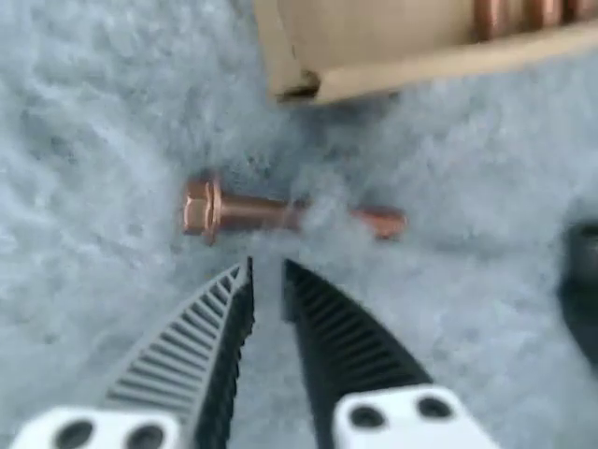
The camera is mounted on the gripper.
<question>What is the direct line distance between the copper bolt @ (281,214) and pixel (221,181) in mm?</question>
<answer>22</answer>
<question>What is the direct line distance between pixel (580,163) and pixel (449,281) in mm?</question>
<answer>65</answer>
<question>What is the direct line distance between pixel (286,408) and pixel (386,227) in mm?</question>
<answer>71</answer>
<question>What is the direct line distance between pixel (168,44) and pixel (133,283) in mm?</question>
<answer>73</answer>
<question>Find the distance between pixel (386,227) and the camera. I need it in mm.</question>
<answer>143</answer>
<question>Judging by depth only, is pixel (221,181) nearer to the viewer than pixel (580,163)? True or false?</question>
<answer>true</answer>
